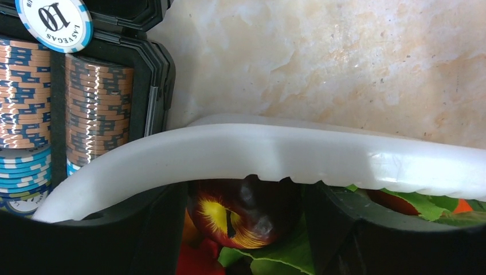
Q: fingers to the dark red apple @ [245, 211] how far
A: I'd put it at 27 mm.
